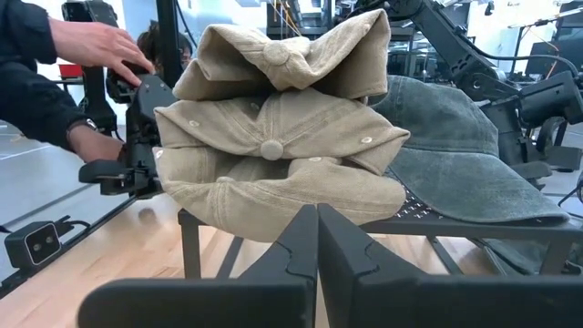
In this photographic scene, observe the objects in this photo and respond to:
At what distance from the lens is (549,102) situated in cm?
41.9

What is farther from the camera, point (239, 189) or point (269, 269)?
point (239, 189)

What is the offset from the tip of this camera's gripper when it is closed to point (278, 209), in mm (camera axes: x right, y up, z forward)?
(-19, -9, 77)

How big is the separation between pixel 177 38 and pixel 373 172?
47.5cm

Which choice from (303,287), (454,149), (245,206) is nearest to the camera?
(303,287)

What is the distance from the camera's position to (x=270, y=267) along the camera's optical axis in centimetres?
6.1

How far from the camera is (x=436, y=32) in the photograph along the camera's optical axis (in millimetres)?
505

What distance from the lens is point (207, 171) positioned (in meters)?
0.218

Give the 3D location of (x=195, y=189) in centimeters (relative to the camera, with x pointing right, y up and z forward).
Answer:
(-6.5, -1.6, 20.0)

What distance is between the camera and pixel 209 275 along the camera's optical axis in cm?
37.2

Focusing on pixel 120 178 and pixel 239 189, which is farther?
pixel 120 178

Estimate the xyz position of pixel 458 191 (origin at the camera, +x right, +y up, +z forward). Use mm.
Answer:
(148, -23, 261)

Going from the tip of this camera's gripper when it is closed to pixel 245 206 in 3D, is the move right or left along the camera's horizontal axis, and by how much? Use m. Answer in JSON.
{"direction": "left", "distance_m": 0.041}

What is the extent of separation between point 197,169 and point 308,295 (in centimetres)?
19.4

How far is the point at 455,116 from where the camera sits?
0.932 feet

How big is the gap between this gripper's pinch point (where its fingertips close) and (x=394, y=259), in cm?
4.5

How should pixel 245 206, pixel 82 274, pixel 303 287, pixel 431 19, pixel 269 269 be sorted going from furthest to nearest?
1. pixel 431 19
2. pixel 82 274
3. pixel 245 206
4. pixel 269 269
5. pixel 303 287

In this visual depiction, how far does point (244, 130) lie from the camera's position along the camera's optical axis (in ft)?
0.687

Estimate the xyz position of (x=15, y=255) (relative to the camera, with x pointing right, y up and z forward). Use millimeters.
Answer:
(-346, -113, 367)

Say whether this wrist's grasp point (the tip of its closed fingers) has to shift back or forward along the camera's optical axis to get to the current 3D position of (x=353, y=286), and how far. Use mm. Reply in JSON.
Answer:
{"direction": "back", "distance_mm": 46}

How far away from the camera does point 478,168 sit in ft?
0.869

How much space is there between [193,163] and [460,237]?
8.38 inches

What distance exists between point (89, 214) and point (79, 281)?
215mm

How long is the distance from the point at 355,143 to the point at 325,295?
5.17 inches

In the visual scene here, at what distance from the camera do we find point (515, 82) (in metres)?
0.462

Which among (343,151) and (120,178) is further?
(120,178)

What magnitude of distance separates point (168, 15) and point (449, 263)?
59.3 cm
